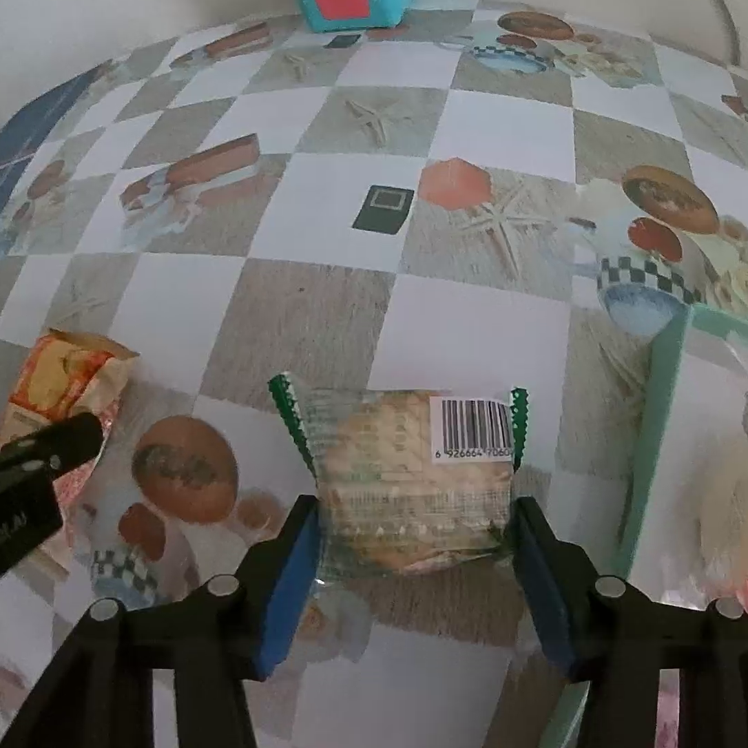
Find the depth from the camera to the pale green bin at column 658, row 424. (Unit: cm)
10.8cm
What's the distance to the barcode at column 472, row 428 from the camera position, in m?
0.112m
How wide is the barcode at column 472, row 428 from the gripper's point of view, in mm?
22mm
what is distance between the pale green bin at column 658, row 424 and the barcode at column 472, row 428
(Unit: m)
0.056m
